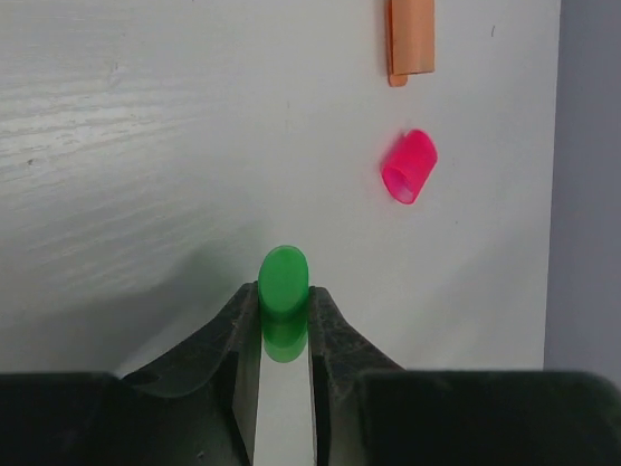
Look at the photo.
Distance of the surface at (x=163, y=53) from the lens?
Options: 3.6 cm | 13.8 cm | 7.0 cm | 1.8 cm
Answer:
13.8 cm
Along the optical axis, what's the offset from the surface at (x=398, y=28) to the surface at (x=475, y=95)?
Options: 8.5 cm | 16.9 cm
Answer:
8.5 cm
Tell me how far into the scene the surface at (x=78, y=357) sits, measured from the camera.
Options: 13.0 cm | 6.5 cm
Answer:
13.0 cm
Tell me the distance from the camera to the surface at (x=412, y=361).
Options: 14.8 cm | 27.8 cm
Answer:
27.8 cm
